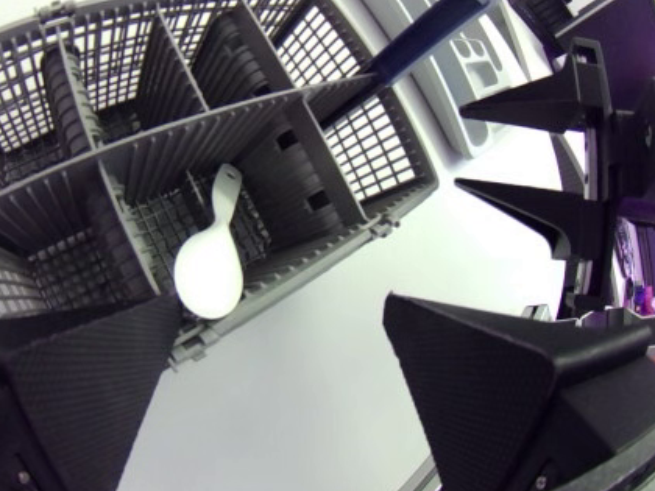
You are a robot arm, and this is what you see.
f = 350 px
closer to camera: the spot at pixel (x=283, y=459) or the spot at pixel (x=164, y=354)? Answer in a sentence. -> It's the spot at pixel (x=164, y=354).
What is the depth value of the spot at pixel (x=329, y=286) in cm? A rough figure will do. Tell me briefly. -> 28cm or so.
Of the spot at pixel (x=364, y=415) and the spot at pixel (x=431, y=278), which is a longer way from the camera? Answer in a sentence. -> That's the spot at pixel (x=431, y=278).
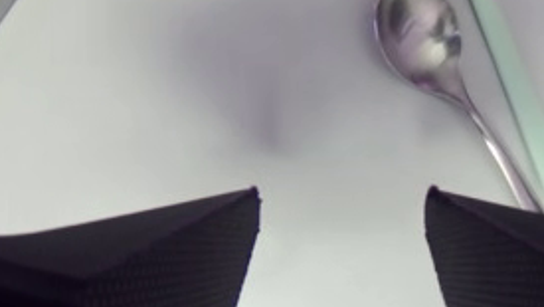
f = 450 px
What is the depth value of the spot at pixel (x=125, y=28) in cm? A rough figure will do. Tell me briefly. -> 14cm or so.
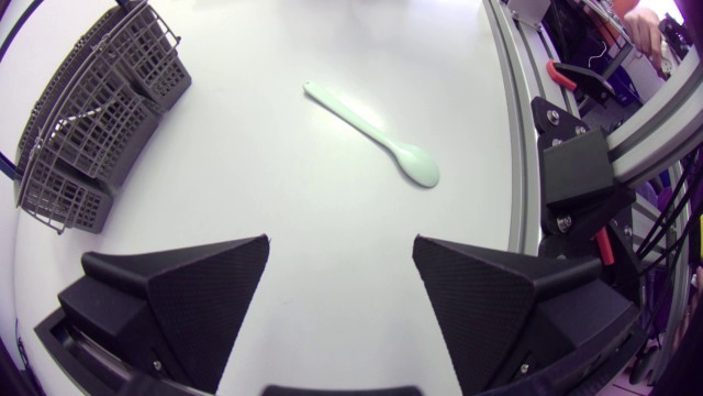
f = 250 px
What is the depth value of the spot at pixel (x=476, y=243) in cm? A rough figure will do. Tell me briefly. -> 16cm or so.
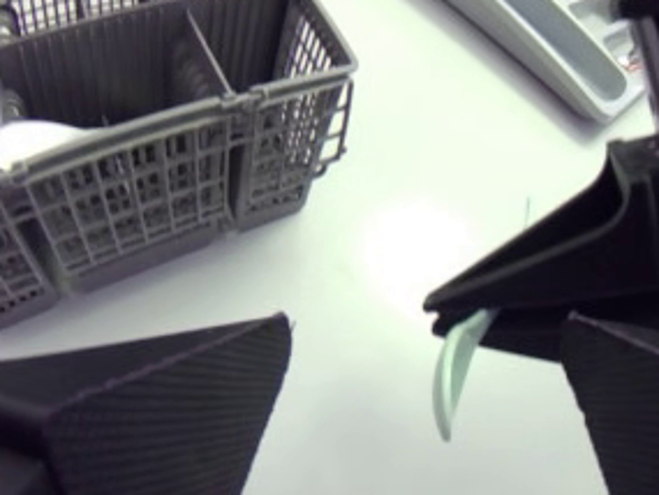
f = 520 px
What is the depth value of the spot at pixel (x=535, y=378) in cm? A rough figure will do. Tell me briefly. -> 29cm or so.
